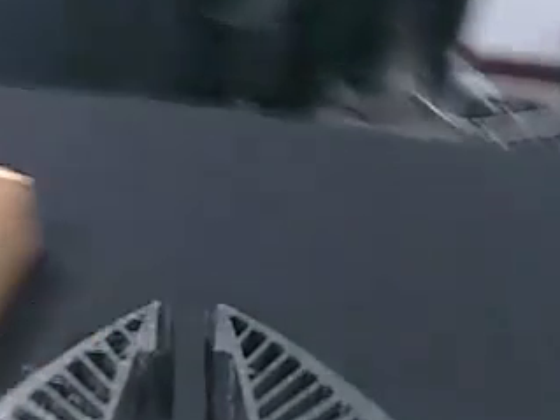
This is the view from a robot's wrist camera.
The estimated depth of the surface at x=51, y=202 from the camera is 42.8cm.
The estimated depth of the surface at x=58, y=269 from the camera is 39.6cm.
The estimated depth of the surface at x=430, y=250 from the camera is 41.5cm.
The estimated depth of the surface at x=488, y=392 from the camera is 35.9cm.
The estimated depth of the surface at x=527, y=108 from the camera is 151.6cm.
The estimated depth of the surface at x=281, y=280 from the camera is 39.7cm.
